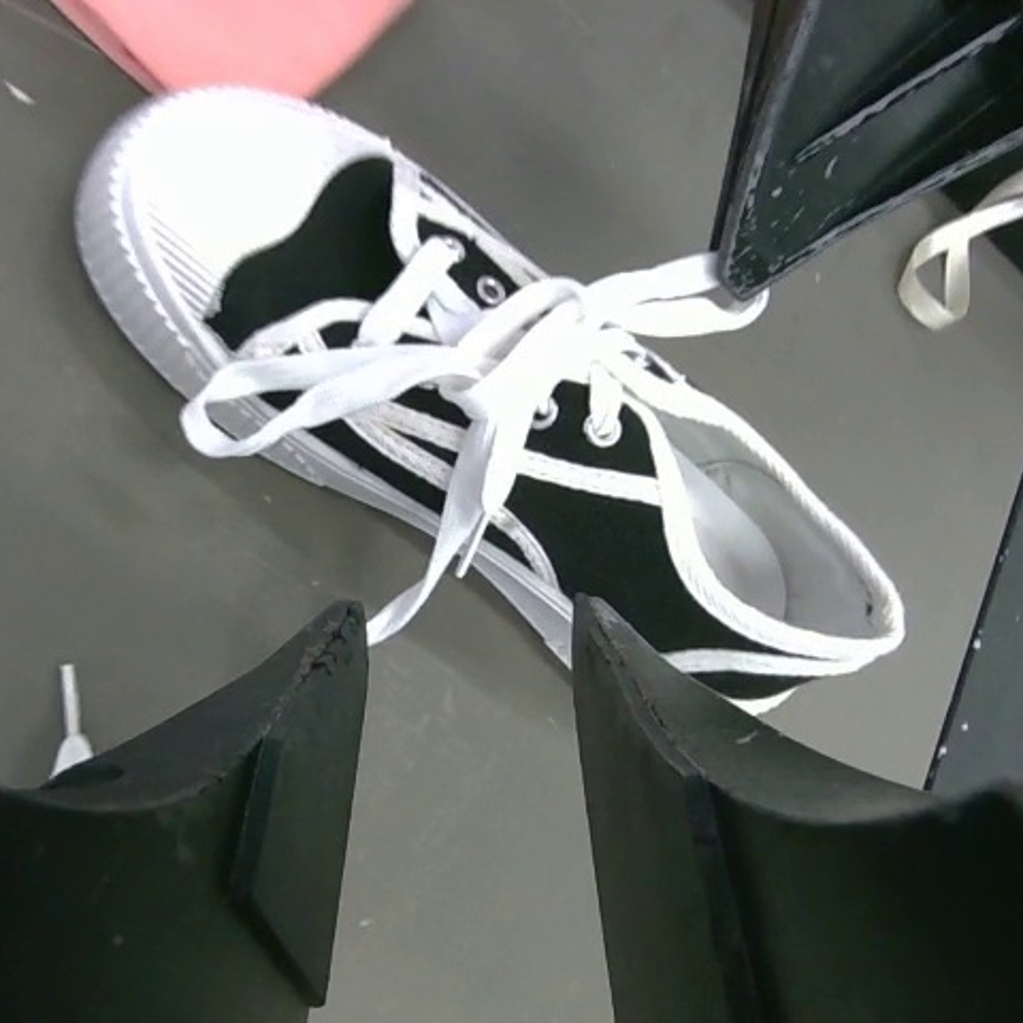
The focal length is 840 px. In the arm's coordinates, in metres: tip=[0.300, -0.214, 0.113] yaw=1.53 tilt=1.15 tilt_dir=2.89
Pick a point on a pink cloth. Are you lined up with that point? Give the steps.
Pink cloth: pixel (177, 43)
Where the gripper would land, going straight down: (324, 653)
Offset right in the image ~ -0.055 m
Offset up in the image ~ 0.169 m
Image right, in the arm's axes = (cos(yaw), sin(yaw)) = (cos(1.53), sin(1.53)) = (0.041, 0.999)
Image up, in the arm's axes = (-sin(yaw), cos(yaw)) = (-0.999, 0.041)
Move = offset right * image right + offset up * image up = -0.055 * (0.041, 0.999) + 0.169 * (-0.999, 0.041) = (-0.171, -0.048) m
Goal = tip + move = (0.300, -0.214) + (-0.171, -0.048) = (0.129, -0.262) m
Distance to move = sqrt((-0.171)**2 + (-0.048)**2) = 0.178 m
Lined up (within 0.02 m)? 0.178 >= 0.02, so no
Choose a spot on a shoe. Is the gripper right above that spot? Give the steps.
Shoe: pixel (348, 329)
Where the gripper would land, going straight down: (324, 653)
Offset right in the image ~ -0.010 m (as if seen from straight overhead; perspective puts the point's pixel right of the landing spot)
Offset up in the image ~ 0.075 m
Image right, in the arm's axes = (cos(yaw), sin(yaw)) = (cos(1.53), sin(1.53)) = (0.041, 0.999)
Image up, in the arm's axes = (-sin(yaw), cos(yaw)) = (-0.999, 0.041)
Move = offset right * image right + offset up * image up = -0.010 * (0.041, 0.999) + 0.075 * (-0.999, 0.041) = (-0.075, -0.007) m
Goal = tip + move = (0.300, -0.214) + (-0.075, -0.007) = (0.225, -0.221) m
Distance to move = sqrt((-0.075)**2 + (-0.007)**2) = 0.075 m
Lined up (within 0.02 m)? 0.075 >= 0.02, so no
